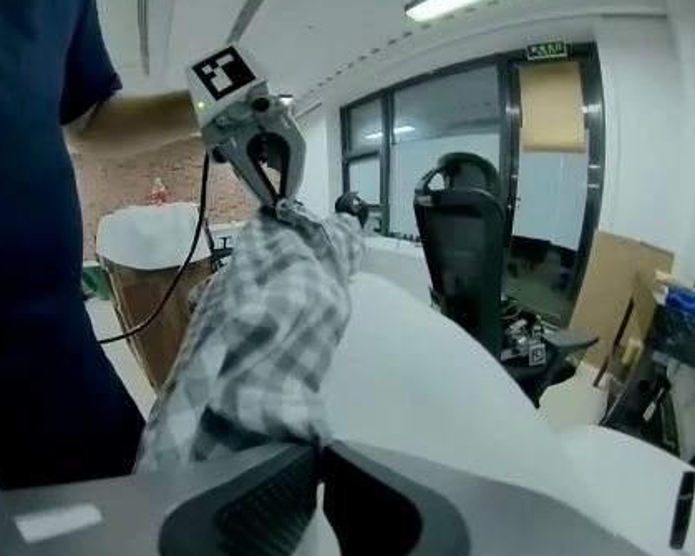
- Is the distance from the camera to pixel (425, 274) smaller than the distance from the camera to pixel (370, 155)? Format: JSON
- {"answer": true}
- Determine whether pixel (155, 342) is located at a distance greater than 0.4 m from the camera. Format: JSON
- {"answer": true}
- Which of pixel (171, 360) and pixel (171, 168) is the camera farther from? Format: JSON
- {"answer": "pixel (171, 168)"}
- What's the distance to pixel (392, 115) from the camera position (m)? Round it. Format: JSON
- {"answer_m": 3.2}
